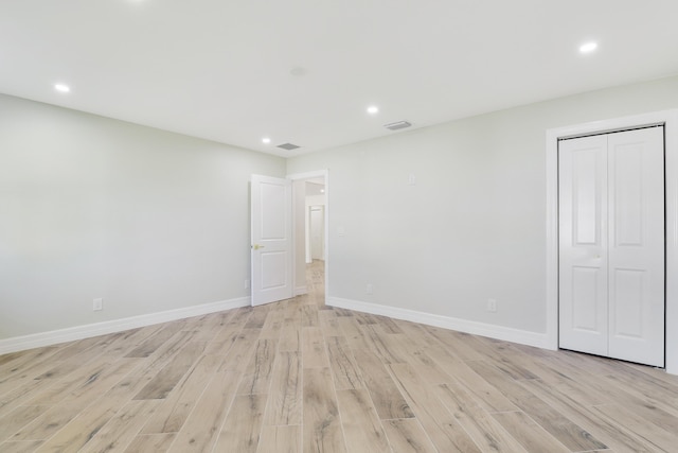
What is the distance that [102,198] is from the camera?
11.5 feet

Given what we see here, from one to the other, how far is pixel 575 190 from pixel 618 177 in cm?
32

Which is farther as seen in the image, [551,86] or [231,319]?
[231,319]

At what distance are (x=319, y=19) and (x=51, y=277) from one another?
12.1ft

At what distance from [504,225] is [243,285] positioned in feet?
12.5

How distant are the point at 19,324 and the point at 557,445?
459 cm

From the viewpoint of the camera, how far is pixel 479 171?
3.48 meters

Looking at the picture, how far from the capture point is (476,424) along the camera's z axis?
5.98ft

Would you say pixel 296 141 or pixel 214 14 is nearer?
pixel 214 14

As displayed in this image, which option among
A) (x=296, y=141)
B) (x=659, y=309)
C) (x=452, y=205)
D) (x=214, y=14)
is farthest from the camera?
(x=296, y=141)

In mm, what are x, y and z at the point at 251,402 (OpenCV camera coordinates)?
(-602, 1212, 2070)

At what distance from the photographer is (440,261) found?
3.74 meters

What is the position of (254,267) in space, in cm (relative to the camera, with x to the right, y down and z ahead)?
(-134, 66, 478)

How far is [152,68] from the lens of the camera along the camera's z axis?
2.46 meters

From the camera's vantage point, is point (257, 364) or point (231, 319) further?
point (231, 319)

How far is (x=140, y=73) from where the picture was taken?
8.35ft

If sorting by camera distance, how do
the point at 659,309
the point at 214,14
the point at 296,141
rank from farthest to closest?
1. the point at 296,141
2. the point at 659,309
3. the point at 214,14

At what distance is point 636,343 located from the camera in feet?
8.73

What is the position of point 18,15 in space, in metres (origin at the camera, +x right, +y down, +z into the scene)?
(-2.00, -1.31, 1.87)

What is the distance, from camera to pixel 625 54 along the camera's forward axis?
229 cm

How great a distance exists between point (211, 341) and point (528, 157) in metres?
3.91

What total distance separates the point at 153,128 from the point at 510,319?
16.0ft

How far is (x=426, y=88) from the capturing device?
9.29 feet
